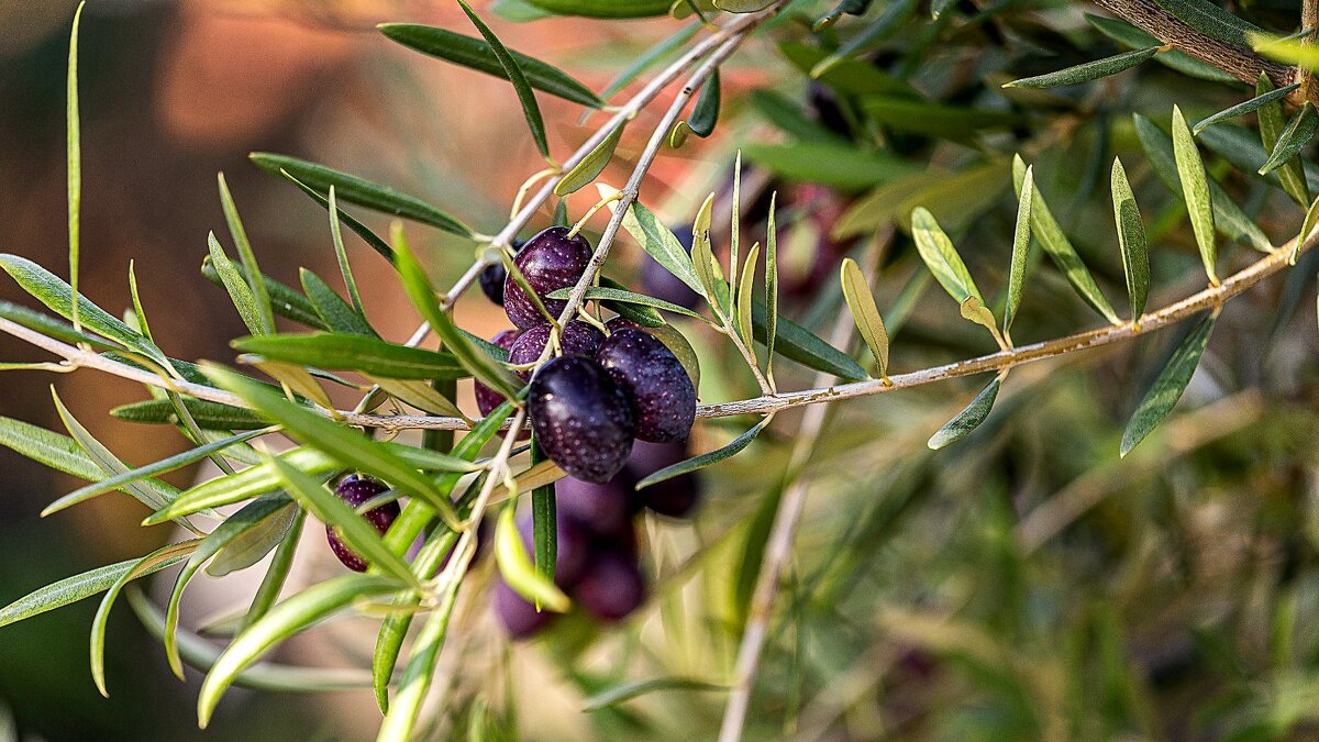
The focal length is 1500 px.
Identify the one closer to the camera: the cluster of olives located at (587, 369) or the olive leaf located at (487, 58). the cluster of olives
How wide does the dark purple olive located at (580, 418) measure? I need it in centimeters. 1.8 cm
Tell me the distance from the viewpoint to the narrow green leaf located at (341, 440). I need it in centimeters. 19.7 cm
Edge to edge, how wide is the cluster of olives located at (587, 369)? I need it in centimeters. 3.2 cm
